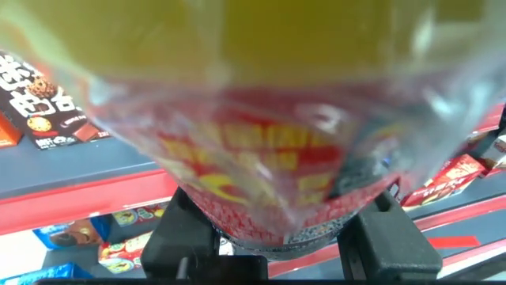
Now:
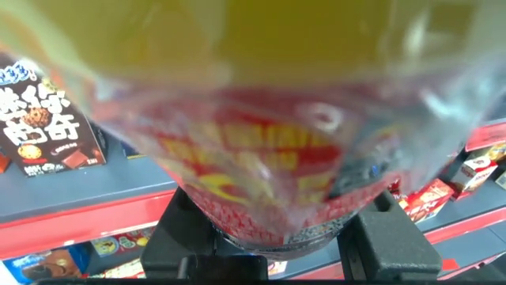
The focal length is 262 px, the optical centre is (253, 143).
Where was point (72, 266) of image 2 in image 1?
[94, 234]
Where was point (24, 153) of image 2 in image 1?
[34, 126]
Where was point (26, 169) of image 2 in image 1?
[38, 141]
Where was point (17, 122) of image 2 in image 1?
[23, 92]
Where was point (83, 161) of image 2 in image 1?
[94, 134]
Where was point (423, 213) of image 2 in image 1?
[448, 190]
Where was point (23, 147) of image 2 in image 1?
[32, 119]
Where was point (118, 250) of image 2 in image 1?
[137, 221]
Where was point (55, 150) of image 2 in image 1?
[65, 123]
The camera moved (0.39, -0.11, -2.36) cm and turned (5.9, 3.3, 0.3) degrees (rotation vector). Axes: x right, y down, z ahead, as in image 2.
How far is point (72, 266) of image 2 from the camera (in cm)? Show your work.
Same point in image 1: (94, 234)
Lens distortion: small
With the camera's turn undone = (94, 234) rotated by (-5.9, -3.3, -0.3) degrees = (65, 271)
Parallax in x = 65 - 72 = -7 px, too small to triangulate
Estimated depth ≈ 55.4 cm
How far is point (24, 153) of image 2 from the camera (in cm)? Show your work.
Same point in image 1: (34, 126)
Lens distortion: small
With the camera's turn undone = (34, 126) rotated by (-5.9, -3.3, -0.3) degrees = (7, 154)
Parallax in x = 7 - 24 = -17 px
Pixels from centre = 7 - 253 = -246 px
Depth = (focal length * move right - pixels from centre * move ahead) / parallax = (262 * 0.39 - (-246) * (-2.36)) / (-17) = (102.18 - 580.56) / (-17) = -478.38 / (-17) = 28.1 cm
